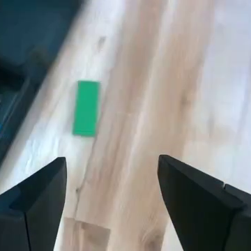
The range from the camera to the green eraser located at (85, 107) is 19.5 cm.
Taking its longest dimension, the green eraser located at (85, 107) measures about 4.9 cm.
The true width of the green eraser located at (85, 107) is 2.0 cm.
